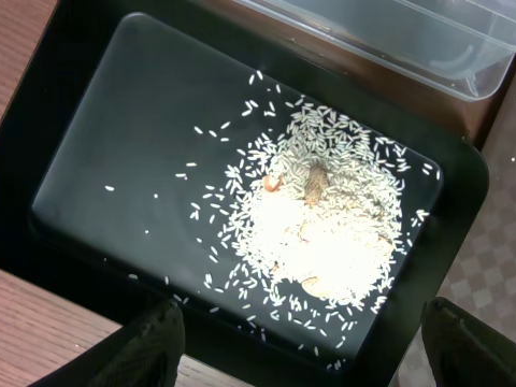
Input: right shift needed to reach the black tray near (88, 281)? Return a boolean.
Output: False
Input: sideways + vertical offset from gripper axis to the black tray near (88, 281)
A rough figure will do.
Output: Left: 14 cm; down: 8 cm
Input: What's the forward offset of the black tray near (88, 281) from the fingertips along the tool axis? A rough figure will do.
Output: 11 cm
